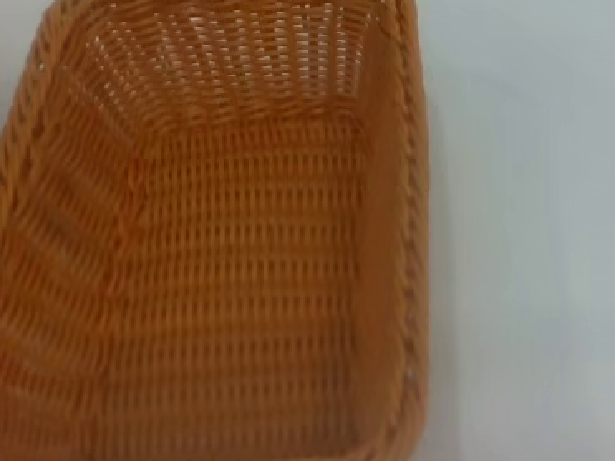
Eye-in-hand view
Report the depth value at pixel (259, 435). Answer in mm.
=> 446mm.
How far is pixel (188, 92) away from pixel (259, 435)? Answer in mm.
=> 202mm.
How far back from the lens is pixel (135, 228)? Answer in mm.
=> 522mm.
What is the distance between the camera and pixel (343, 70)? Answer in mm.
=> 538mm.
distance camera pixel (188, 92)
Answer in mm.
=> 553mm.
